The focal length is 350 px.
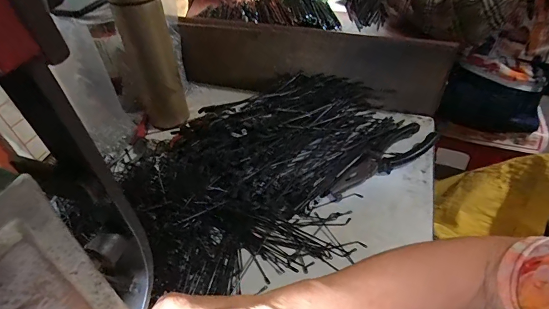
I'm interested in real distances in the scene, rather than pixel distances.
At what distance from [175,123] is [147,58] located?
0.382 ft

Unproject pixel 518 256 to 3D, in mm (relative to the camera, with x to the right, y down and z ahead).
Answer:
(191, 80, 276)

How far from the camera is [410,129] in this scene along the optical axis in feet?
1.705

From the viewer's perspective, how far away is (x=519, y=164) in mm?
671

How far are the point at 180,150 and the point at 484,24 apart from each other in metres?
0.655

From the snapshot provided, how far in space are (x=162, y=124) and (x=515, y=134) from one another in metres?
0.882

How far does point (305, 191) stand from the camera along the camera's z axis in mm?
444

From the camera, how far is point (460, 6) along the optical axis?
67.2cm

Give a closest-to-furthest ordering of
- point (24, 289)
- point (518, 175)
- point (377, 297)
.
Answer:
point (24, 289) → point (377, 297) → point (518, 175)

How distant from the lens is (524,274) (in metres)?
0.264

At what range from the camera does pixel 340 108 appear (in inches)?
20.57

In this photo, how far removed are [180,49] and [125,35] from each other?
14.5 centimetres

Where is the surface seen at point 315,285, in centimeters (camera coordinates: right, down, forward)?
(3.2, 10.0, 27.1)

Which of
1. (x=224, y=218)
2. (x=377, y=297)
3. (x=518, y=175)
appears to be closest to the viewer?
(x=377, y=297)

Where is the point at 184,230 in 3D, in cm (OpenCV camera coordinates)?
(-9.9, 8.3, 38.8)

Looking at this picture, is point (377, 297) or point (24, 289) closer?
point (24, 289)

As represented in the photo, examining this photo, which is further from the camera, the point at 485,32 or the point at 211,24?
the point at 485,32

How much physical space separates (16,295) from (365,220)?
0.358 meters

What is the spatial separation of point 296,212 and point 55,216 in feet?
1.025

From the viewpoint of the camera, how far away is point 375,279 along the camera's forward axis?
27.9 cm

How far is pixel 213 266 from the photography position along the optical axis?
14.98 inches

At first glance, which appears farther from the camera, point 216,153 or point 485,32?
point 485,32

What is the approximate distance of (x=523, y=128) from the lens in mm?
912
